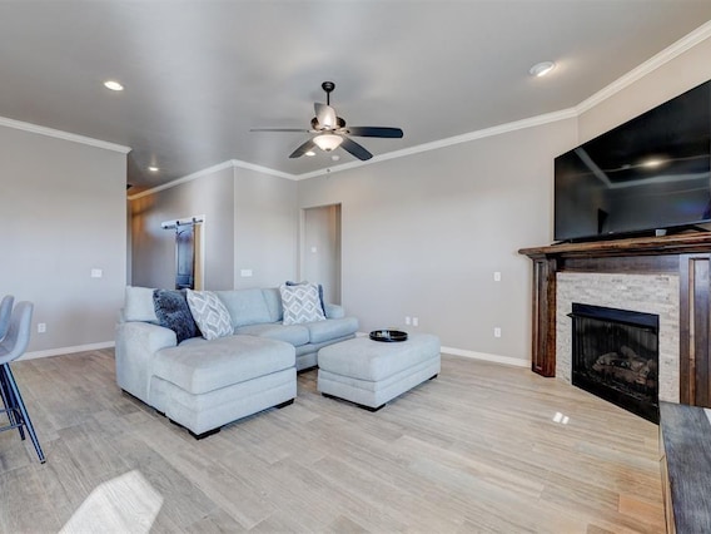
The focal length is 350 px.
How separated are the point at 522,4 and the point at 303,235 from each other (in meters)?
4.94

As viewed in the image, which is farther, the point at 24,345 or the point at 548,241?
the point at 548,241

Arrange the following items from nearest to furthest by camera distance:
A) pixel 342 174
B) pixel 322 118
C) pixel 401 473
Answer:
pixel 401 473 < pixel 322 118 < pixel 342 174

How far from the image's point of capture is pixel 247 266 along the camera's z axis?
578 cm

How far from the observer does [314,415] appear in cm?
272

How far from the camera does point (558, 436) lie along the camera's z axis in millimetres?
2367

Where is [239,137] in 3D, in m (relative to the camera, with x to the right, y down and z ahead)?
(-1.48, -1.66, 4.56)

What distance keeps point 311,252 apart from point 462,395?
4.22 metres

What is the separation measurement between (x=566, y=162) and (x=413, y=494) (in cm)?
335

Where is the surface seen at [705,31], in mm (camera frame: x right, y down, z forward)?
(2493, -1672, 2480)

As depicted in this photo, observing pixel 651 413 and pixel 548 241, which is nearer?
pixel 651 413

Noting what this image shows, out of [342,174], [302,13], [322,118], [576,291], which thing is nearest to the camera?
[302,13]

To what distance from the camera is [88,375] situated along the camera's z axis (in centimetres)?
369

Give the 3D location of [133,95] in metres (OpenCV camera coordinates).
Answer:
(-2.16, -1.67, 3.48)

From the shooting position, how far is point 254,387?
8.55ft

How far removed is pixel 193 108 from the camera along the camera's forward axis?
3.74m

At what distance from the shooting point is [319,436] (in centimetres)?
237

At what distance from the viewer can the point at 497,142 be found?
13.9ft

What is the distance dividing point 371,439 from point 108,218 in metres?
4.77

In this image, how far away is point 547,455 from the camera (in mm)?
2128

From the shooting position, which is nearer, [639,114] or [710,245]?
[710,245]

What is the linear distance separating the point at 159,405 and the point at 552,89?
4.31 metres

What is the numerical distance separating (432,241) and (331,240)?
265 cm
